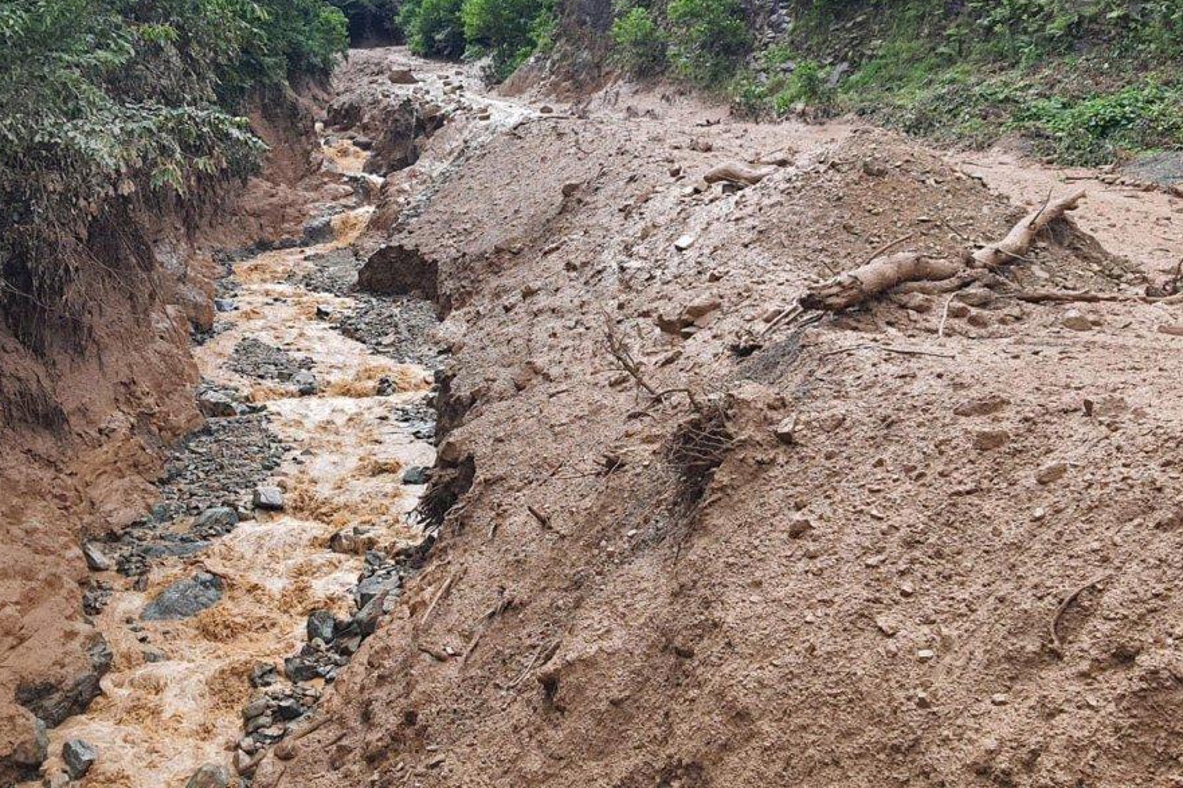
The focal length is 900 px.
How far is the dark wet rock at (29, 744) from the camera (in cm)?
589.8
